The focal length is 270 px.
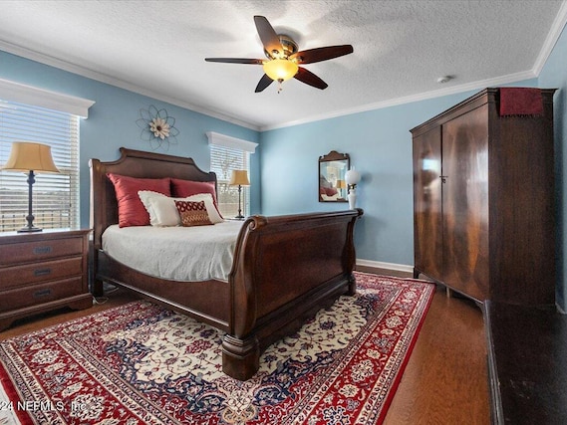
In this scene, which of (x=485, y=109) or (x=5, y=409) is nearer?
(x=5, y=409)

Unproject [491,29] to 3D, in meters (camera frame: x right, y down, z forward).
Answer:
(1.78, -1.56, 2.22)

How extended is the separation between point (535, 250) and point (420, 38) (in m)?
2.06

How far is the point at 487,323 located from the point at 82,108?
3.89m

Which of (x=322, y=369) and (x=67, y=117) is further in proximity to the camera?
(x=67, y=117)

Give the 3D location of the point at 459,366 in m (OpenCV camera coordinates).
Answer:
(1.05, 0.92, 1.56)

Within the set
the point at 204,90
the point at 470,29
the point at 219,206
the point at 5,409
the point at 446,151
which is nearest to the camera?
the point at 5,409

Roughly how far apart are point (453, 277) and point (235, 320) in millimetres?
2173

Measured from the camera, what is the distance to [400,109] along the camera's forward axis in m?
3.83

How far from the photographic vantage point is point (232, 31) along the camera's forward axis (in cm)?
234

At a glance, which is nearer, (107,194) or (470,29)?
(470,29)

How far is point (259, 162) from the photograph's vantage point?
214 inches

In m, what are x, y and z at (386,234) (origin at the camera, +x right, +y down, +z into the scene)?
(1.55, 0.33, 3.98)

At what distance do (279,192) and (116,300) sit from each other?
3133 millimetres

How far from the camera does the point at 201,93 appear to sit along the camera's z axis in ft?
12.1

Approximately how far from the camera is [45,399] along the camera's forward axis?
1382mm

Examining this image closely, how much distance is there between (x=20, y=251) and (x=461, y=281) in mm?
3798

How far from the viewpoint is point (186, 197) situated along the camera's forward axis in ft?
11.3

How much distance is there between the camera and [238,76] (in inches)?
125

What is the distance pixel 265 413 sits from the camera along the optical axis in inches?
49.4

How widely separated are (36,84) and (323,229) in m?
3.12

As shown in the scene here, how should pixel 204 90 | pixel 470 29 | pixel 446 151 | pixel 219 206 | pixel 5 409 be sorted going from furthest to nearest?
pixel 219 206
pixel 204 90
pixel 446 151
pixel 470 29
pixel 5 409

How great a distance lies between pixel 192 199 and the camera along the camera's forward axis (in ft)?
10.7
